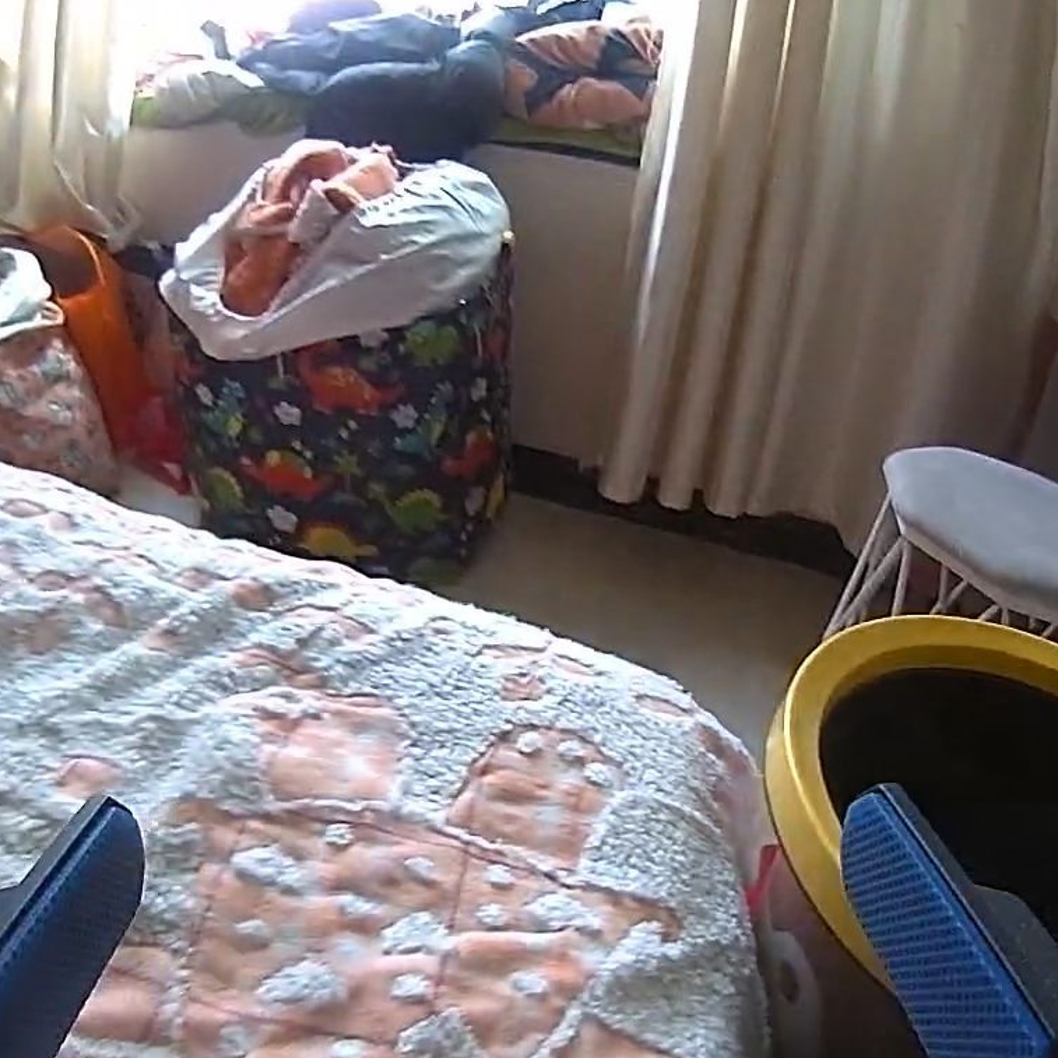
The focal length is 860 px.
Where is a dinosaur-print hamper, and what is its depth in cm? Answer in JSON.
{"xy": [369, 450], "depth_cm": 116.9}
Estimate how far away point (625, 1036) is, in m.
0.233
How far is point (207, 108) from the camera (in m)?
1.436
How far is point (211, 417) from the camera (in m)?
1.224
